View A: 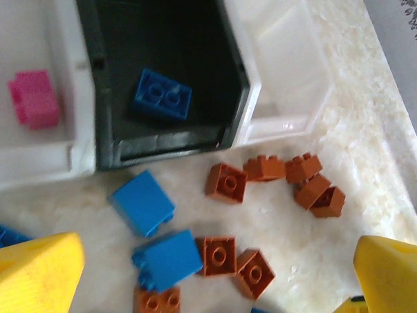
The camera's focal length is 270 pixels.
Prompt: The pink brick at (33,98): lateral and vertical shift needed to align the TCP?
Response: Move the gripper 124 mm left and 23 mm up.

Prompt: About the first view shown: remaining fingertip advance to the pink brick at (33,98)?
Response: 107 mm from the fingertips.

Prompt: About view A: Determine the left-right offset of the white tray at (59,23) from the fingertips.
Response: Just about 99 mm left.

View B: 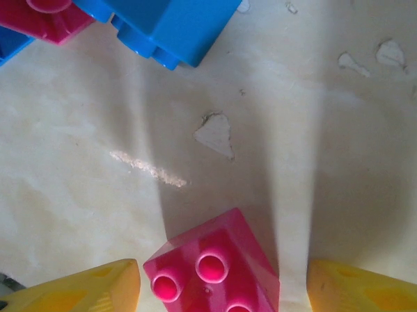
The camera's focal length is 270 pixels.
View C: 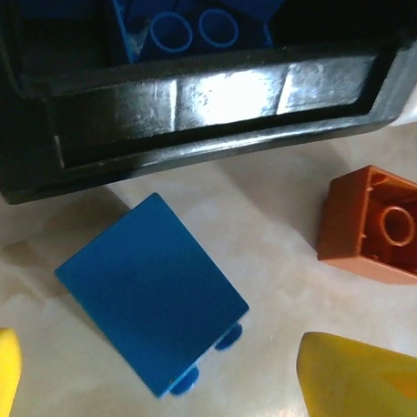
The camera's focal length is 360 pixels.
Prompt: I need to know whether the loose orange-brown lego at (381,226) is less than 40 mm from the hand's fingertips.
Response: no

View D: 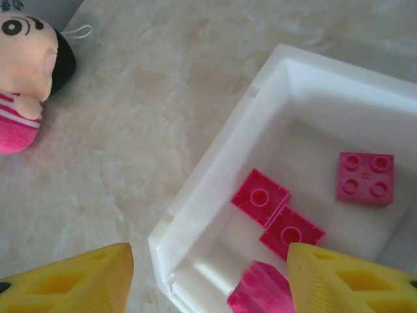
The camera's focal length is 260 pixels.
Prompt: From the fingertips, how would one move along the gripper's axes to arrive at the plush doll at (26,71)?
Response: About 209 mm left, 36 mm up and 238 mm forward.

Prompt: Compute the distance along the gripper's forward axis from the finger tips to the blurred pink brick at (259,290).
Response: Looks like 28 mm.

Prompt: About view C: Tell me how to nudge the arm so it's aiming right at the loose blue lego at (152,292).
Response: Jog 2 mm left and 19 mm up.

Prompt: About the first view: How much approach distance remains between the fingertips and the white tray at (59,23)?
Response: About 113 mm along the axis.

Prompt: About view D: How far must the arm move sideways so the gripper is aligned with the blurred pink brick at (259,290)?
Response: About 28 mm right.

